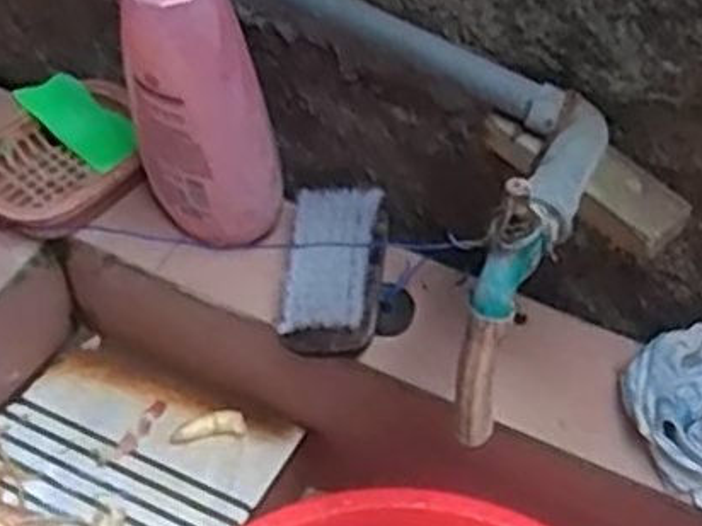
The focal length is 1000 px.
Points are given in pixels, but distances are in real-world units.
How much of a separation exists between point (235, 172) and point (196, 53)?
3.94 inches

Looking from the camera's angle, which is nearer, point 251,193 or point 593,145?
point 593,145

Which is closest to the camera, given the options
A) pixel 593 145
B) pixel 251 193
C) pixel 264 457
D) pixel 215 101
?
pixel 593 145

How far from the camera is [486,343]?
0.46 metres

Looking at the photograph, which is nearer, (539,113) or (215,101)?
(539,113)

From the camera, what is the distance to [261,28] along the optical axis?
0.64 metres

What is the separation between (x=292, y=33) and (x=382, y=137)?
0.09 metres

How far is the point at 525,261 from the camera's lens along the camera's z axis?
0.45m

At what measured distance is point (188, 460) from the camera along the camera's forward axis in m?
0.71

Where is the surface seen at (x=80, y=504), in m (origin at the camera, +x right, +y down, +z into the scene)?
(-0.182, 0.163, 0.676)

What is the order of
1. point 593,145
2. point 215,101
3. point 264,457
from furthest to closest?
point 264,457, point 215,101, point 593,145

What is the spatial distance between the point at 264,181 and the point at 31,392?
255 mm

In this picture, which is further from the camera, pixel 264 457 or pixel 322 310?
pixel 264 457

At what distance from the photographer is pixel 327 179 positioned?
0.71m

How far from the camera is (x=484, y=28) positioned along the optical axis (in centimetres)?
56.4

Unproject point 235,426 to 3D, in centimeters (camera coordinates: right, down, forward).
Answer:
(-8.4, 11.9, 73.0)

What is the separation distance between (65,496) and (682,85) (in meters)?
0.47

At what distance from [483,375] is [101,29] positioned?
421 mm

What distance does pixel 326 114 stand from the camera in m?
0.67

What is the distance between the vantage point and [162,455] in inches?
28.10

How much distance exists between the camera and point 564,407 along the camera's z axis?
0.64 meters

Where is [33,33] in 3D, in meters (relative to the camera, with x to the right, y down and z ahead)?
(-0.242, -0.175, 0.768)

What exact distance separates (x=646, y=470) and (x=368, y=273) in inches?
8.25
